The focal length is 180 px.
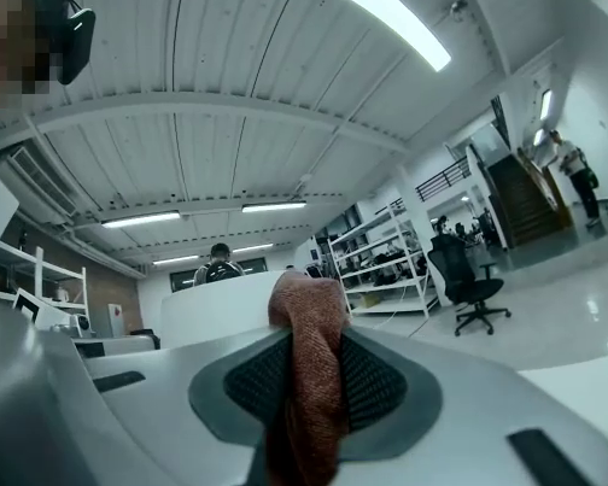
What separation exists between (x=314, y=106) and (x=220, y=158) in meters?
1.383

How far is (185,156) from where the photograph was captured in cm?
196.3

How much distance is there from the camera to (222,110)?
137.2 centimetres

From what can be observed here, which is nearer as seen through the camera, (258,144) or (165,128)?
(165,128)

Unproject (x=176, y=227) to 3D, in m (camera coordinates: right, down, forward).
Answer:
(-2.777, -0.323, 3.556)

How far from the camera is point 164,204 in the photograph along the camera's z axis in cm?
266.4

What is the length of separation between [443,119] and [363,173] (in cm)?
181.7

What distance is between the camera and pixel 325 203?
4.109 metres

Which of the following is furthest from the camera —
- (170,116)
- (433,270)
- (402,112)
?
(433,270)

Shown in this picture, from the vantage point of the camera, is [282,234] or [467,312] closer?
[467,312]

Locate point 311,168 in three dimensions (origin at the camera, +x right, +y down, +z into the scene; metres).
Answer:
(0.123, -1.264, 2.927)

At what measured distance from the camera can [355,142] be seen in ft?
8.428

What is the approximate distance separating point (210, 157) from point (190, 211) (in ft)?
3.823

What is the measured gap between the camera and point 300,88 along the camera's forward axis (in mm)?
1523

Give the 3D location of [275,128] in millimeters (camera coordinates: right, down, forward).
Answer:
(-363, -1397, 1994)

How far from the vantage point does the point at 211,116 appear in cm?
158.0

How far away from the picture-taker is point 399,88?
1.624 meters

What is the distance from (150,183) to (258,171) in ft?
5.385

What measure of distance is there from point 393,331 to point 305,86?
11.060ft

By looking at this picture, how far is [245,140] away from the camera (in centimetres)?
205.3

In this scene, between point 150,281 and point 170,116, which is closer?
point 170,116

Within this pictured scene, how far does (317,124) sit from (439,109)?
2.041 metres

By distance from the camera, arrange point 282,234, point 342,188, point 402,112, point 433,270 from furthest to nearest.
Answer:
1. point 282,234
2. point 342,188
3. point 433,270
4. point 402,112
